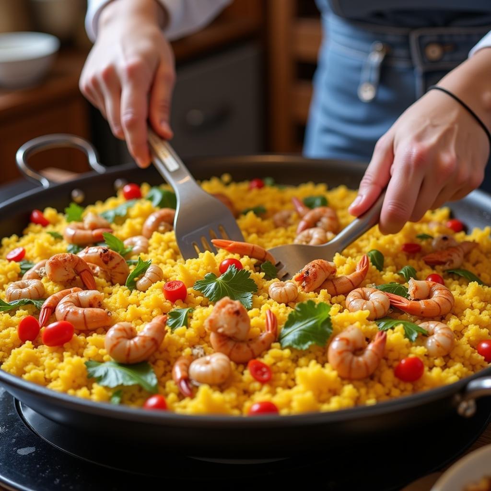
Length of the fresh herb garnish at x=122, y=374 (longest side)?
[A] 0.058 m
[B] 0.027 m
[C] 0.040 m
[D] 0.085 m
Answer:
A
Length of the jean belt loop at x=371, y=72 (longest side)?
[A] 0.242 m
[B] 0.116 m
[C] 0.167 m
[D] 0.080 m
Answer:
D
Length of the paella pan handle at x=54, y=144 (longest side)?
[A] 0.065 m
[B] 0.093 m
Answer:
B
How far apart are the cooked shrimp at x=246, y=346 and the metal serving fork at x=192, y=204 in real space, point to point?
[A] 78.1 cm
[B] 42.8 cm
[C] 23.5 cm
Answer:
C
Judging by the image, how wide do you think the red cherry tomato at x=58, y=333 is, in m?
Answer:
0.021 m
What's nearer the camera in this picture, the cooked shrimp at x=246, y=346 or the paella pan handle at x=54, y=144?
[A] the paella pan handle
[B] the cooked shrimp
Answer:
B
